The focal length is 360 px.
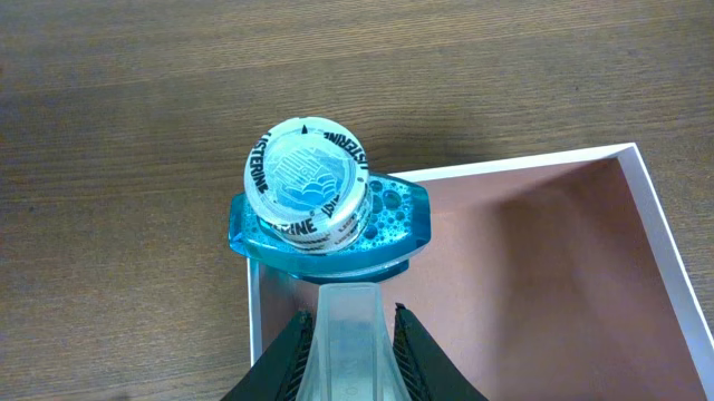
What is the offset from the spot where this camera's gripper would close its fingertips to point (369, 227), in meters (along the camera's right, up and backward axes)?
(0.005, 0.024, -0.031)

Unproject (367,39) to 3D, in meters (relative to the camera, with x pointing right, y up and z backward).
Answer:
(0.008, 0.143, -0.318)

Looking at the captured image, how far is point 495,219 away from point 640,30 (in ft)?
0.716

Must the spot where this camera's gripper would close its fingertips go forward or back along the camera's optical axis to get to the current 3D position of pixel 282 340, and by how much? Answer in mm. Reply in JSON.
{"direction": "back", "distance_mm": 20}

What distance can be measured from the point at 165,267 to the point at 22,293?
109mm

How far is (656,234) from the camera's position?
0.166m

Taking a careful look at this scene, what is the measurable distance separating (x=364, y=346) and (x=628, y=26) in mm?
374

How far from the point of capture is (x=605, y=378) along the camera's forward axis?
0.228m

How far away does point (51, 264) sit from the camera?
27.2 centimetres

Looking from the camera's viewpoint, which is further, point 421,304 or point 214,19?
point 214,19

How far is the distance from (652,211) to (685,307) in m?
0.044

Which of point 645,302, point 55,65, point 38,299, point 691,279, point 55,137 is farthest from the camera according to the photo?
point 55,65

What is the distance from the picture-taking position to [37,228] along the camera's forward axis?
0.282m

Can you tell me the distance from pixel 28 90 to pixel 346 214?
389 millimetres

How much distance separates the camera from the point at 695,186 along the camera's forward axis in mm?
263

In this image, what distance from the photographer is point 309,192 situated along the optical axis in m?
0.088

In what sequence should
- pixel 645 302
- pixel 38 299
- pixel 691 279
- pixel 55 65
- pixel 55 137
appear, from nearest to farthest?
pixel 645 302
pixel 691 279
pixel 38 299
pixel 55 137
pixel 55 65

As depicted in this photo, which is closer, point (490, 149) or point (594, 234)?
point (594, 234)

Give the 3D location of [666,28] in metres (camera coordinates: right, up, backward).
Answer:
(0.262, 0.147, -0.305)

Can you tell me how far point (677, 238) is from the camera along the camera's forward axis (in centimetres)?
25.3

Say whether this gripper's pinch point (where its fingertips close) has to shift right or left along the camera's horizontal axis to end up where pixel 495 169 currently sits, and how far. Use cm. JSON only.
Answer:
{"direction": "right", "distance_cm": 7.0}

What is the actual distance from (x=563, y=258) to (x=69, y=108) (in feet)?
1.373

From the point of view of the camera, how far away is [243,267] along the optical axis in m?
0.264

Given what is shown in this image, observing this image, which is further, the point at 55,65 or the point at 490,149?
the point at 55,65

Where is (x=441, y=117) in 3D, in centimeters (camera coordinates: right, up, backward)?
(6.7, 6.7, -29.1)

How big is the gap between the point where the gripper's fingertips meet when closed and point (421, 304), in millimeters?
164

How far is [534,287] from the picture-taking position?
0.248 m
